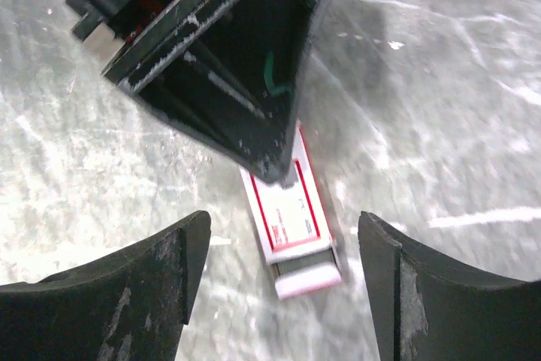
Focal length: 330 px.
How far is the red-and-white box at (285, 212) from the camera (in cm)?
17.2
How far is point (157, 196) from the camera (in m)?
0.19
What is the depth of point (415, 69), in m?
0.18
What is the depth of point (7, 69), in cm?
20.2
